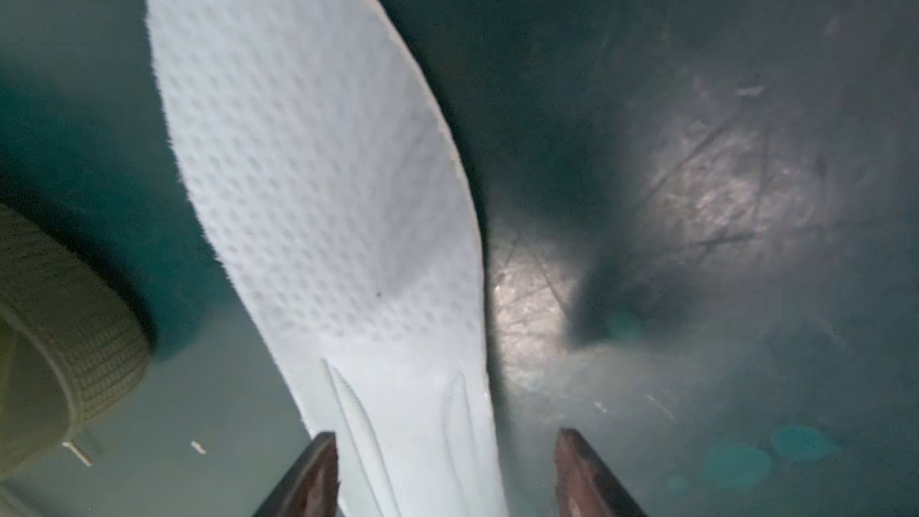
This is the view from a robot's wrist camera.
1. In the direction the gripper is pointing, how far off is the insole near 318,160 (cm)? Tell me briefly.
4.2 centimetres along the approach axis.
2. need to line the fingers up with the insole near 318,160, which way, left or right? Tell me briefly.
My answer: left.
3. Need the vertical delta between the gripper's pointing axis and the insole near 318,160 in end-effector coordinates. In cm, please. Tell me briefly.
Roughly 5.7 centimetres up.
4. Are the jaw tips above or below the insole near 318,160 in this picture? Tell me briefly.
In the picture, the jaw tips are below the insole near 318,160.
